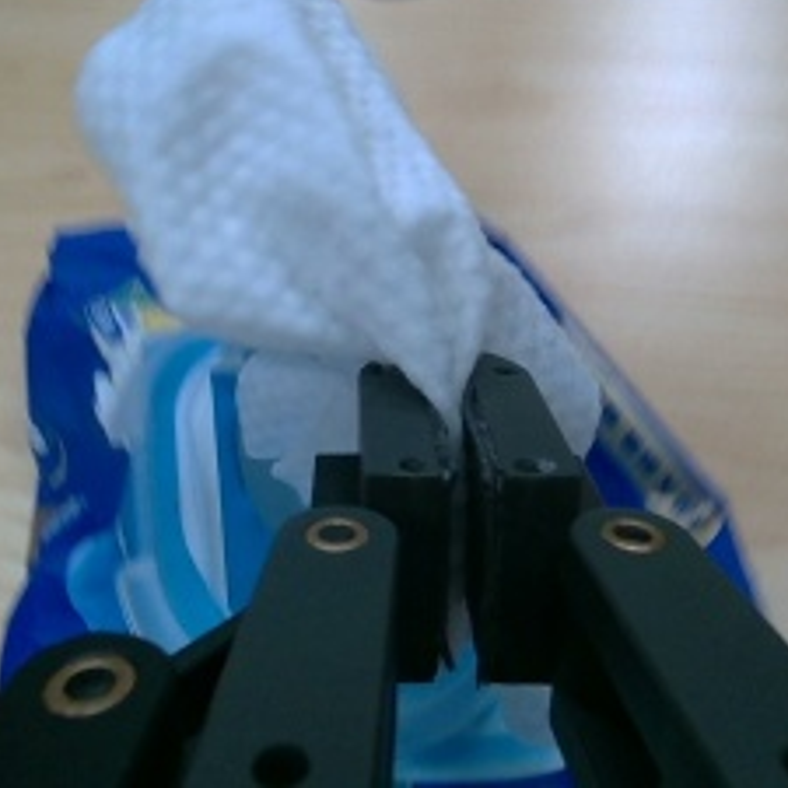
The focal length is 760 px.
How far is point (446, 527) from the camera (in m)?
0.077
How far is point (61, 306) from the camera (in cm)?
17.2
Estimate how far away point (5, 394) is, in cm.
21.5
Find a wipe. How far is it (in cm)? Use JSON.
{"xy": [320, 253], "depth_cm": 9.5}
